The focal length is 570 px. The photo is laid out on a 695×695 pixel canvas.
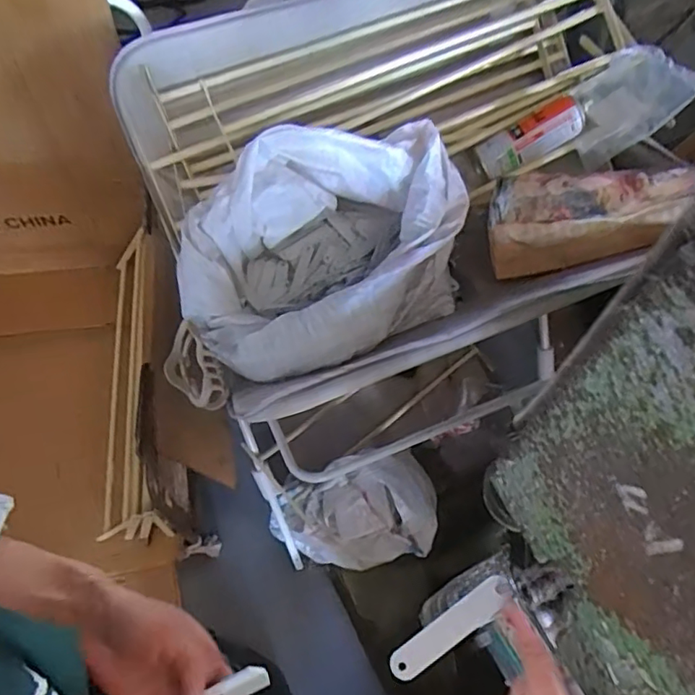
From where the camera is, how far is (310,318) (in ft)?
2.139

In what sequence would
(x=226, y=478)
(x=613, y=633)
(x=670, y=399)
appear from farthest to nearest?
(x=226, y=478), (x=613, y=633), (x=670, y=399)

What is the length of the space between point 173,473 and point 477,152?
80.1cm

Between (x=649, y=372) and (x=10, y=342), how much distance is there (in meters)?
1.610

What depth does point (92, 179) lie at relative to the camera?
4.396 feet

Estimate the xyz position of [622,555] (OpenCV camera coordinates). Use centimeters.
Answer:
(6.7, 5.1, 13.8)

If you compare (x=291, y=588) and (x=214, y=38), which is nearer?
(x=214, y=38)

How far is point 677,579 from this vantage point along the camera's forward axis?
0.123m

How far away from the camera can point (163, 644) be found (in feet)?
1.191

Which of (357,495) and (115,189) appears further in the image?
(115,189)

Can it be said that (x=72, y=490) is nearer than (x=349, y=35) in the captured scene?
No

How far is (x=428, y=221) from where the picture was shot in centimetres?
72.3

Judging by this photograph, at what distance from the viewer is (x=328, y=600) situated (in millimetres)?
1273

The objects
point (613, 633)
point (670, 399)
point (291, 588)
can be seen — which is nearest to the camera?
point (670, 399)

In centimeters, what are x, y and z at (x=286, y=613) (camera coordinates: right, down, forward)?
(-14.2, 61.7, 129.0)

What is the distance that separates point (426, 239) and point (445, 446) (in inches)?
34.58

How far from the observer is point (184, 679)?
364mm

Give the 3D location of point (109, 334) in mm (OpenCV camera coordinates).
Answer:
(-601, -30, 1436)

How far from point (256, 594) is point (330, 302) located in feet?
3.040

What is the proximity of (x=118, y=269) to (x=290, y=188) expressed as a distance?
959 mm

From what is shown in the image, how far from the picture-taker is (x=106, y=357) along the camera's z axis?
57.45 inches

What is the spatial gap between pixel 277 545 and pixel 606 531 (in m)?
1.269

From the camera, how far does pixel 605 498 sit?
0.449 feet
